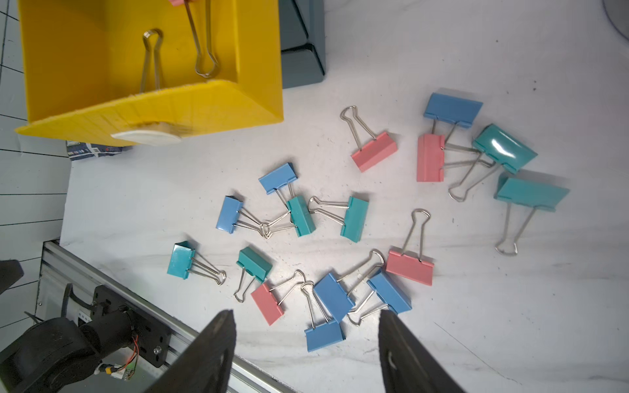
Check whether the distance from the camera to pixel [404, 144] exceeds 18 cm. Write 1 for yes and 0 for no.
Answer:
1
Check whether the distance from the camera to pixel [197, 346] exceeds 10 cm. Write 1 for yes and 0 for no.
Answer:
0
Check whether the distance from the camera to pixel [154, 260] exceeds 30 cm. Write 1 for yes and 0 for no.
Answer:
1
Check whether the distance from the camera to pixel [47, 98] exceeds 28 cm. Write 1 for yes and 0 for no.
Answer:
0
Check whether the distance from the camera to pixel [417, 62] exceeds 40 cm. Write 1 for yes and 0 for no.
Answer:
0
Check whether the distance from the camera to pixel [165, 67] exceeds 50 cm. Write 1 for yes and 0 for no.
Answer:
0
